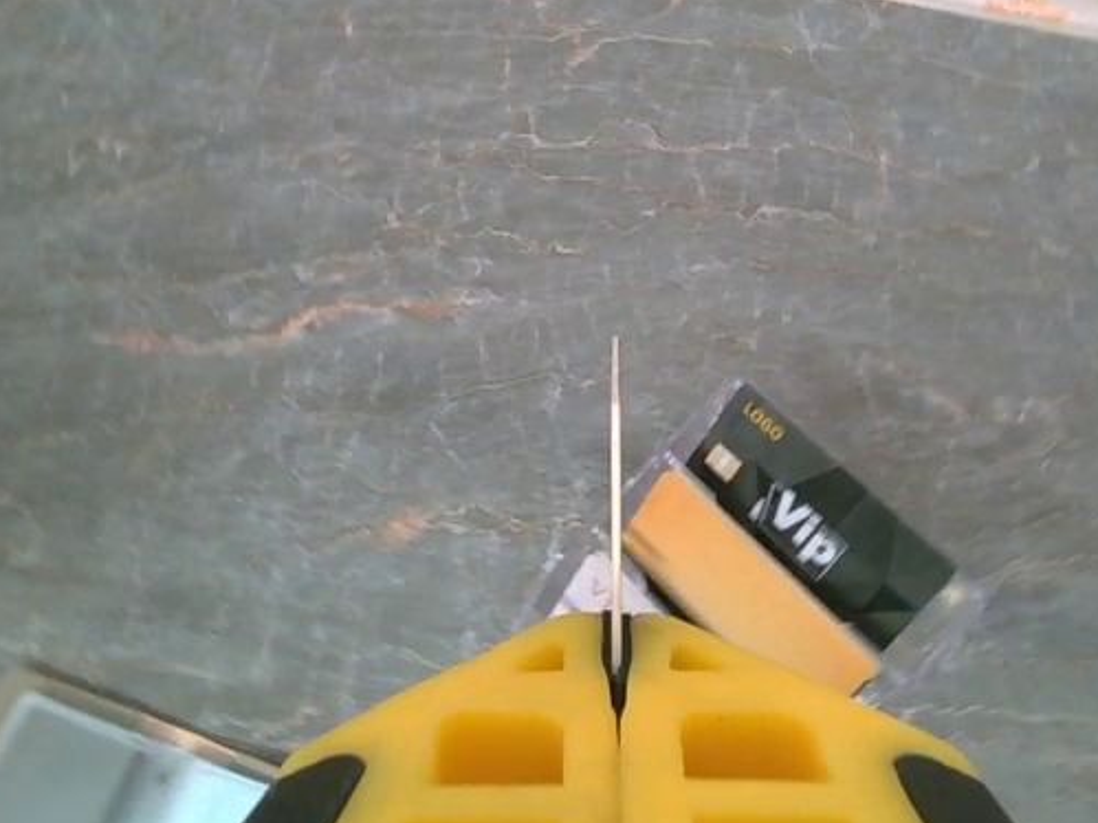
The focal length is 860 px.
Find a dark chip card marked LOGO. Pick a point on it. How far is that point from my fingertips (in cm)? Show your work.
Where the fingertips would meet: at (628, 659), depth ≈ 9.3 cm
Dark chip card marked LOGO: at (788, 520), depth ≈ 27.4 cm
Forward = object depth − fingertip depth = 27.4 − 9.3 = 18.1 cm
Right of the fingertips ≈ 5.2 cm
Down from the fingertips ≈ 2.4 cm
Total distance = √(forward² + right² + down²) = √(18.1² + 5.2² + 2.4²) = 19.0 cm
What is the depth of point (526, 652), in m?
0.08
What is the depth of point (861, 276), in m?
0.37
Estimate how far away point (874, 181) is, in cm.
39.7
